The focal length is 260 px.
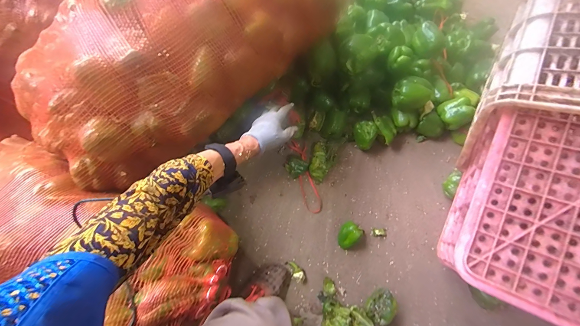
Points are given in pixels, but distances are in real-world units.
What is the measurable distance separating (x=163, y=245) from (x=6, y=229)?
294mm

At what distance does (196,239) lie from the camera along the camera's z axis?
1.772ft

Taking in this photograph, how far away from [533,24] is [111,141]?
0.842 metres

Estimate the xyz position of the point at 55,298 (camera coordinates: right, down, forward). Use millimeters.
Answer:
(-167, 96, 185)

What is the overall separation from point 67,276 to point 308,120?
718 mm

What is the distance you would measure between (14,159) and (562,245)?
1.182 m

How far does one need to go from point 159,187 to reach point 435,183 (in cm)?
80.3

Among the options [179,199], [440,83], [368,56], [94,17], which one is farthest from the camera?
[440,83]

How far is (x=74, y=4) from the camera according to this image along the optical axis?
1.623 ft

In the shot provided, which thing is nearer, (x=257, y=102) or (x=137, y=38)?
(x=137, y=38)

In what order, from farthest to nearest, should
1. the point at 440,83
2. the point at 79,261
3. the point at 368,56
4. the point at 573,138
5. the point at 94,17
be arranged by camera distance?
1. the point at 440,83
2. the point at 368,56
3. the point at 94,17
4. the point at 573,138
5. the point at 79,261

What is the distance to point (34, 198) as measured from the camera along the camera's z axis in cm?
52.9

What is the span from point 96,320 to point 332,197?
2.155ft

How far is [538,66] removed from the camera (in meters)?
0.441

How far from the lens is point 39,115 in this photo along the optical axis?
0.565m

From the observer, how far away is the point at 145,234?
0.281 metres

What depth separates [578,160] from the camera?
1.392 ft

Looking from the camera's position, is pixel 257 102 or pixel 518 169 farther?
pixel 257 102

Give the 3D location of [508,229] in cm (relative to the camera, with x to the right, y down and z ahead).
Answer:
(36.3, 11.0, 43.0)

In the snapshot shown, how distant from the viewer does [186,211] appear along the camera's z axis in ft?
1.177

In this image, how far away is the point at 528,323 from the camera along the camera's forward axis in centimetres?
66.3

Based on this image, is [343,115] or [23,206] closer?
[23,206]

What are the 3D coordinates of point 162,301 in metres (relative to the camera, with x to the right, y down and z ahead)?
(-0.236, 0.257, 0.482)
